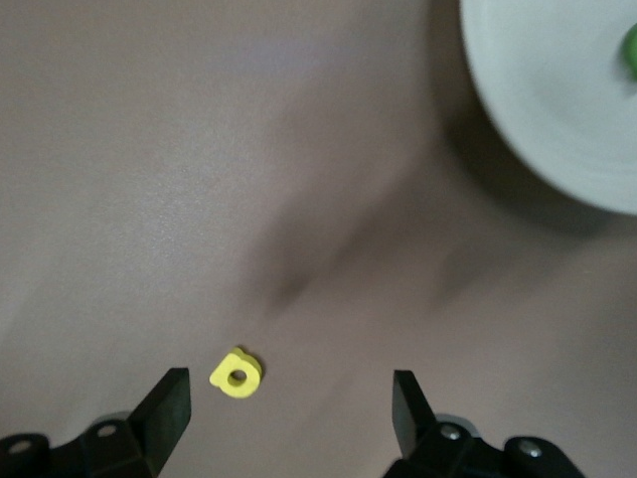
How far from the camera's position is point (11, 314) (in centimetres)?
22.0

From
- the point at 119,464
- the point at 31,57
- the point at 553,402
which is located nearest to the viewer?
the point at 119,464

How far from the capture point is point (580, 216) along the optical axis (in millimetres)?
200

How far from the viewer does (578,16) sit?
0.173m

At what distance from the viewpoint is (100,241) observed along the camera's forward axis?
0.683 feet

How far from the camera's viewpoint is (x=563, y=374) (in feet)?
0.734

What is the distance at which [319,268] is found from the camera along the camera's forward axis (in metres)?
0.210

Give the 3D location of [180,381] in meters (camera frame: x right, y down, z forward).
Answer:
(-0.050, 0.052, 0.141)

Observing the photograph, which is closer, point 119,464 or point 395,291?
point 119,464

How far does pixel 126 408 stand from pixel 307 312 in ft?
0.419

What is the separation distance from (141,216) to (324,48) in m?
0.126

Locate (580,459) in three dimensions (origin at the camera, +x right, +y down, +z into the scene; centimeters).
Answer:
(16.3, 13.7, 23.8)

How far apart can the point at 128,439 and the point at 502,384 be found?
203 millimetres

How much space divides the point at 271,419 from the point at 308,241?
0.373 feet

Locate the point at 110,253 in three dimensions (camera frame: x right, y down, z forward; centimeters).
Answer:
(-11.3, 0.8, 21.0)

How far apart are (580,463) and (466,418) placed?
0.265 feet

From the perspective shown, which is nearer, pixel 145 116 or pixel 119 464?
pixel 119 464

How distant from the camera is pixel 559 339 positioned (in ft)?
0.716

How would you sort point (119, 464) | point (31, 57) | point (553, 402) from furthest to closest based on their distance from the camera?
point (553, 402) → point (31, 57) → point (119, 464)

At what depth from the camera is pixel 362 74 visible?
0.185m

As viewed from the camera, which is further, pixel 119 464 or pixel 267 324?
pixel 267 324

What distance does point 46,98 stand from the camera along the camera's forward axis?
0.626ft

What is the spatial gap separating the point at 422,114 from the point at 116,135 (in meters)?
0.152
